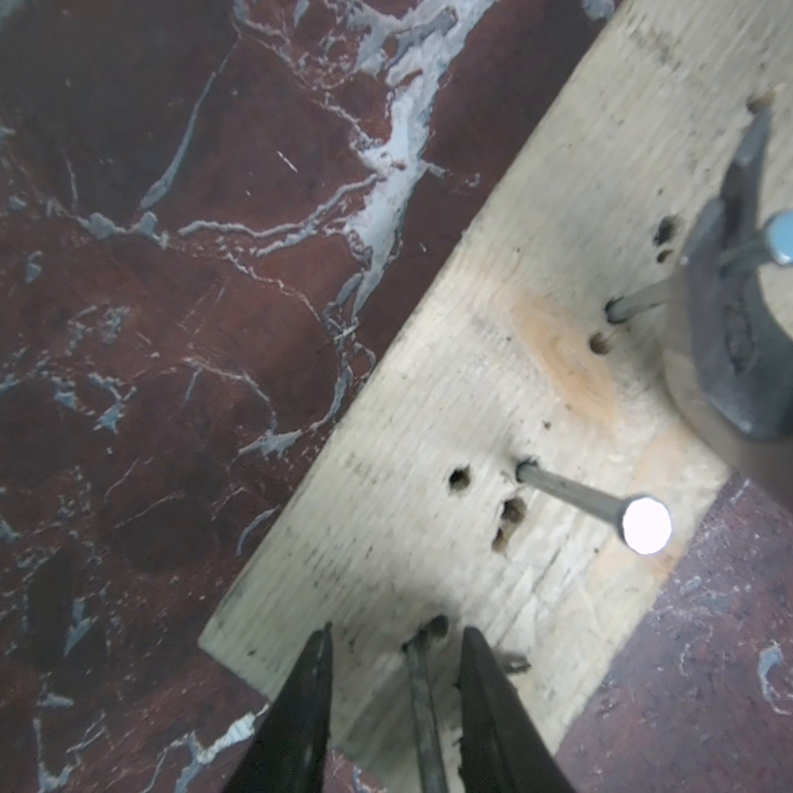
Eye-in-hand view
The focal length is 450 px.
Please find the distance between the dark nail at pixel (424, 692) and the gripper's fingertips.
1.1 cm.
